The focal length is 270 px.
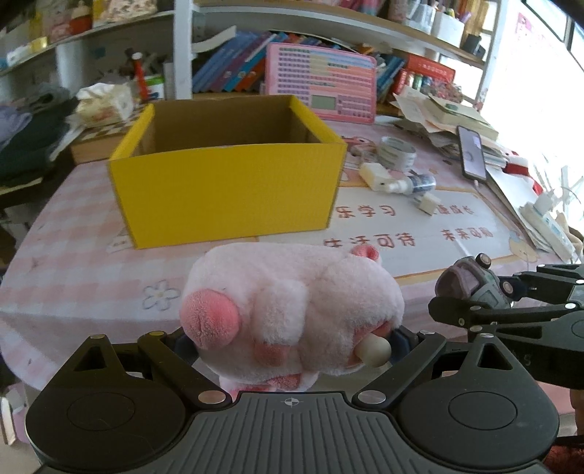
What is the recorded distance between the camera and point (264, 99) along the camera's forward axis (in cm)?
38.5

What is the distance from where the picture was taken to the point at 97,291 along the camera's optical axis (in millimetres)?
236

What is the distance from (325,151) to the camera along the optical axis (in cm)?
25.4

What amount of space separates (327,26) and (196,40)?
0.449m

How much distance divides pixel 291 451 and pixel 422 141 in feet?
2.707

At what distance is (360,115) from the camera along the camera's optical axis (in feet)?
2.261

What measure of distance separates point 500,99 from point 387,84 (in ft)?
2.830

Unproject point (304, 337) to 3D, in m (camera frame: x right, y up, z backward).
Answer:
(0.004, -0.032, -0.098)

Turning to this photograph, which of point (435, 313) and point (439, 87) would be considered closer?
point (435, 313)

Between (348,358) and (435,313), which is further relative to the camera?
(435,313)

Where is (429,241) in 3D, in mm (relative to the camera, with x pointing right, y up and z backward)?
(197, 13, -357)

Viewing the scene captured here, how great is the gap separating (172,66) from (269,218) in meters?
0.625

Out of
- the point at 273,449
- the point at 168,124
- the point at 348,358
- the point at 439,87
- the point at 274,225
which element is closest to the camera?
the point at 273,449

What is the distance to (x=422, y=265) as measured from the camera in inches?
12.62

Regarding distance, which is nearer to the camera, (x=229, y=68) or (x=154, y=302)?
(x=154, y=302)

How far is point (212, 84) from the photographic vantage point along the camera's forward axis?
2.123 ft

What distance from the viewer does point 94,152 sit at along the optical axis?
0.414 m

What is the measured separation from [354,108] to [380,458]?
2.600ft

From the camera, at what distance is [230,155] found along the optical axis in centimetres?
23.1

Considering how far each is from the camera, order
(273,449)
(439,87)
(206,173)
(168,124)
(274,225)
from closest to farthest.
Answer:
(273,449) < (206,173) < (274,225) < (168,124) < (439,87)

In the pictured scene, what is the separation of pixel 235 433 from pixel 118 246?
0.314m

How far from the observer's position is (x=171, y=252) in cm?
28.7

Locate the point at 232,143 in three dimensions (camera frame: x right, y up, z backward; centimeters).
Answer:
(-10.3, 18.1, -42.7)
